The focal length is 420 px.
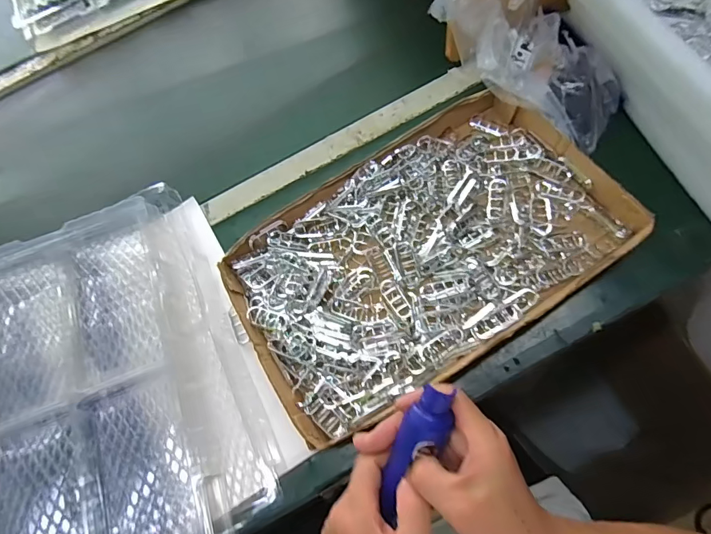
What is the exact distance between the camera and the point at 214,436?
0.452 m

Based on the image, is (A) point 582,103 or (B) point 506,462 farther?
(A) point 582,103

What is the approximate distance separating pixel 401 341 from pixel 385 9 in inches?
28.06

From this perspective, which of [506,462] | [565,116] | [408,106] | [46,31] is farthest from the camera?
[46,31]

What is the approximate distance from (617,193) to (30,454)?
67.8cm

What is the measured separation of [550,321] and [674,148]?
24.2 centimetres

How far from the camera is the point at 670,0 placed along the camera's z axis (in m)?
0.443

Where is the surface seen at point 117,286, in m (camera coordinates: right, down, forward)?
(-0.281, 0.023, 0.501)

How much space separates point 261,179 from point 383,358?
303 millimetres

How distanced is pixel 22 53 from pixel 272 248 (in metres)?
0.656

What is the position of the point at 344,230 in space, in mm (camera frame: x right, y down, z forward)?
(-14, -45, 526)

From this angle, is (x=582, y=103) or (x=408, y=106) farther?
(x=408, y=106)

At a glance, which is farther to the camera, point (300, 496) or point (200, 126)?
point (200, 126)

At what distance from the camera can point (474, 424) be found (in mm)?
319

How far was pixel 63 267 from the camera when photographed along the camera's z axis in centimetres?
52.0

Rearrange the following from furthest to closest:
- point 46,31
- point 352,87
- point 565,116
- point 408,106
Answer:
point 352,87, point 46,31, point 408,106, point 565,116

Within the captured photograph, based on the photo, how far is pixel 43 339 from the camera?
1.601 ft

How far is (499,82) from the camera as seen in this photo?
0.511 metres

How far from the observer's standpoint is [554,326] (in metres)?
0.460

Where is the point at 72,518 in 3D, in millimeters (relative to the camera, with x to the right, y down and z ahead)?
(-274, 243, 410)

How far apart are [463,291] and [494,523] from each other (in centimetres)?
23.2

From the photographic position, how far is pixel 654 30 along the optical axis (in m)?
0.416

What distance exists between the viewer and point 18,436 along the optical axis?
17.48 inches
